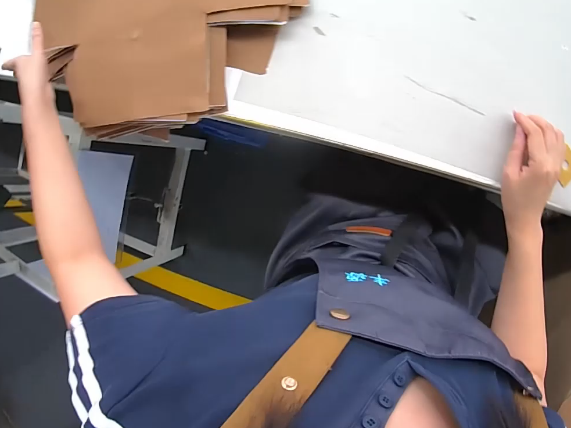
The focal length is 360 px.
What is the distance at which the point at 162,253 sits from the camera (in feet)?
3.730

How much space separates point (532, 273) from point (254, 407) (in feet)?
1.202

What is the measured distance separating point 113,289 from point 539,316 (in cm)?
50.1

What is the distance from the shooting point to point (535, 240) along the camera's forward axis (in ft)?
1.181

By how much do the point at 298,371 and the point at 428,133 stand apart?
0.317 m

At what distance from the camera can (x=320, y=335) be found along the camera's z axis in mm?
250

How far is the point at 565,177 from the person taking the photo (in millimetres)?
360

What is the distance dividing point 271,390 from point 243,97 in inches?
14.09

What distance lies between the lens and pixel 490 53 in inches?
14.51

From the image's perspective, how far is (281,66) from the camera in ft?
1.404

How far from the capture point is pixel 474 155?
0.392 m

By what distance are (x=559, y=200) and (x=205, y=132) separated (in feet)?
3.395

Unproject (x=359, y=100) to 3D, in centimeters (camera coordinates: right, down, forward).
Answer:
(9.0, -13.7, 41.3)

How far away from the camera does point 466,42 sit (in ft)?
1.226

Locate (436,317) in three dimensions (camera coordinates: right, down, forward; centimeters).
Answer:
(13.0, 9.3, 28.4)

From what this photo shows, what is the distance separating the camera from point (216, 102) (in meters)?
0.430

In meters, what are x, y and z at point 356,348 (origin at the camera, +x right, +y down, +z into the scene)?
(0.051, 0.100, 0.247)
